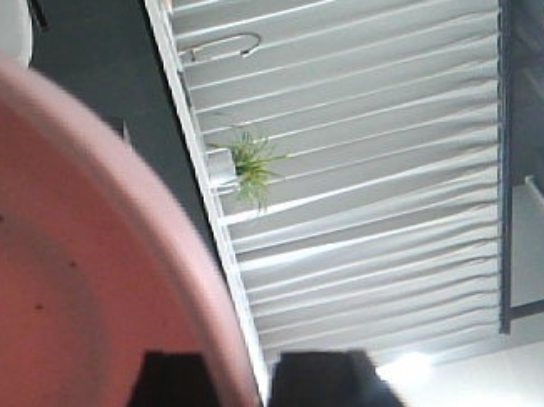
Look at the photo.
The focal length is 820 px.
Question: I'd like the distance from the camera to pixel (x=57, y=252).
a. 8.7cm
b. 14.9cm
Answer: b.

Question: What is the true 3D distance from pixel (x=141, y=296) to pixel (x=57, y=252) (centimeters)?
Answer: 2.0cm.

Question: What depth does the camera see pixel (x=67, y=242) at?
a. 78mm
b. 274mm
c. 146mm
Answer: c.

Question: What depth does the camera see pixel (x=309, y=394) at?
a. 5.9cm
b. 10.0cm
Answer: b.

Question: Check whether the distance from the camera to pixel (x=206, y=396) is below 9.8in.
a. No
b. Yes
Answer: b.

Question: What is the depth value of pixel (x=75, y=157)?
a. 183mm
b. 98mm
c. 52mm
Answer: b.

